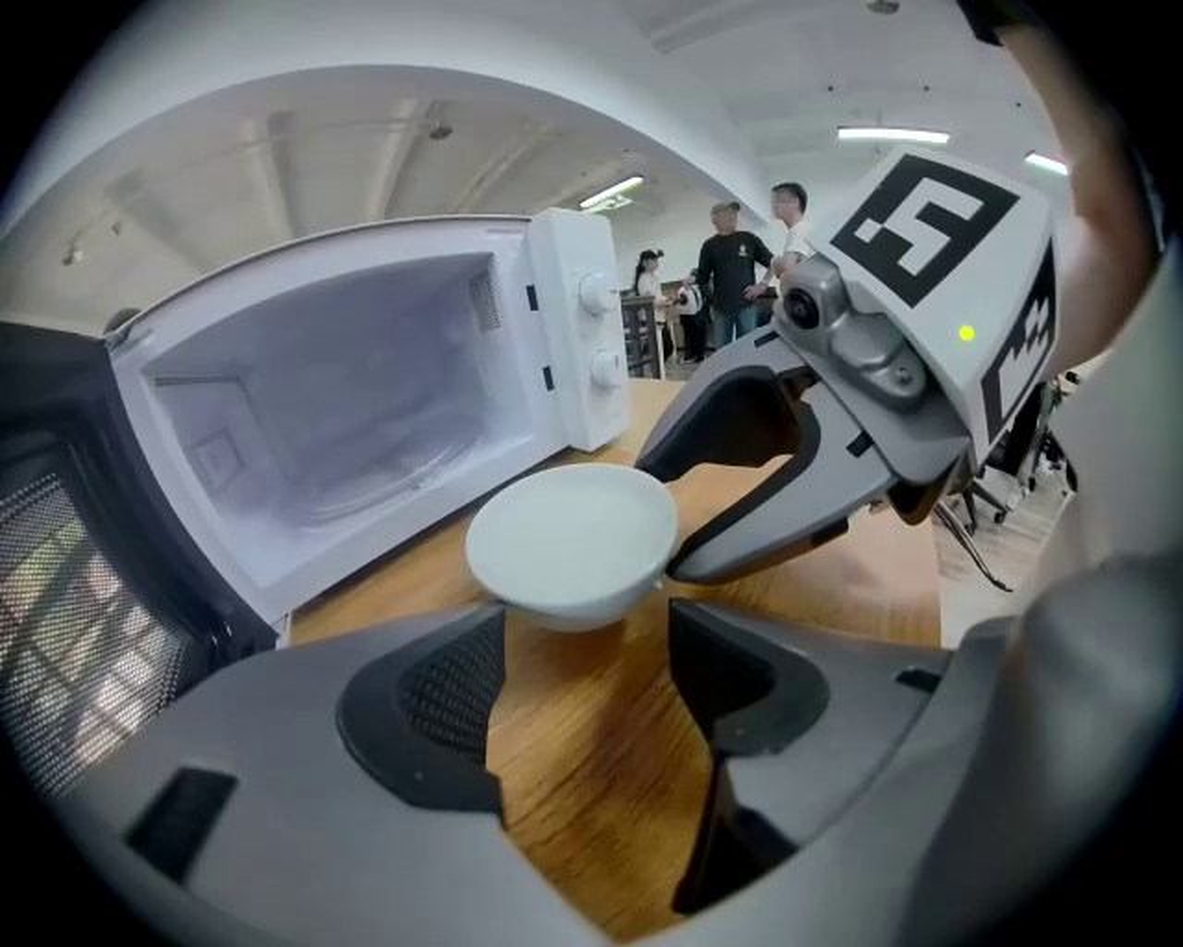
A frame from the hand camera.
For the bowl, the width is seven centimetres.
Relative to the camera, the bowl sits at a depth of ten centimetres.
